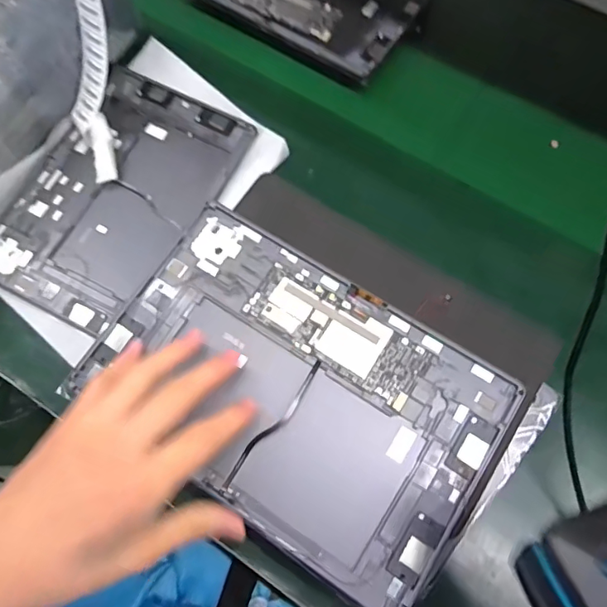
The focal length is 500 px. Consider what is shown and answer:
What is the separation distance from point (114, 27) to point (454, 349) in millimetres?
443

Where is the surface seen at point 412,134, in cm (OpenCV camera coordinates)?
(11.1, -17.3, 52.4)

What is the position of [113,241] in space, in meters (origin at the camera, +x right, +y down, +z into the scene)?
(-0.176, -0.057, 0.452)

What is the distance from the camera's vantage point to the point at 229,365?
0.310 meters

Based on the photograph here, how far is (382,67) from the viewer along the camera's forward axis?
522 millimetres

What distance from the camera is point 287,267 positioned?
356 millimetres

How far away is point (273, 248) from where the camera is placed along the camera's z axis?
362 mm

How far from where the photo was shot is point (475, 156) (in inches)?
20.37

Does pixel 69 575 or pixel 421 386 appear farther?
pixel 421 386

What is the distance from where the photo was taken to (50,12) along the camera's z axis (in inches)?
16.29

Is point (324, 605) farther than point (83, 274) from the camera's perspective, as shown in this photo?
No

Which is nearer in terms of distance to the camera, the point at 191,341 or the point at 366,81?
the point at 191,341

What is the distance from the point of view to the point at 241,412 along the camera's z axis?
0.296m

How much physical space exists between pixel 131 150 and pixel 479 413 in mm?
396

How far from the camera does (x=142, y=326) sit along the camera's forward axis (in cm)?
34.0

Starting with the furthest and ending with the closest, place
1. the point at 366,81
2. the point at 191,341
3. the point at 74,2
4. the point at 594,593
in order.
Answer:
the point at 366,81 → the point at 74,2 → the point at 191,341 → the point at 594,593

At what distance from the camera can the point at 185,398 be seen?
281mm

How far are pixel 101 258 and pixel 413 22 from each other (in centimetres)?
40.0

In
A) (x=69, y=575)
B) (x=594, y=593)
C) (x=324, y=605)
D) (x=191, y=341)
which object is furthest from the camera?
(x=324, y=605)

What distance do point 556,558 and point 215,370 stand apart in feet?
0.632

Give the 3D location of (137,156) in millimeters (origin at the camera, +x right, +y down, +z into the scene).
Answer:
(-166, -146, 489)

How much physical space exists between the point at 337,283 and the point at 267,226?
0.263 feet

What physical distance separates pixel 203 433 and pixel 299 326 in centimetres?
10.4
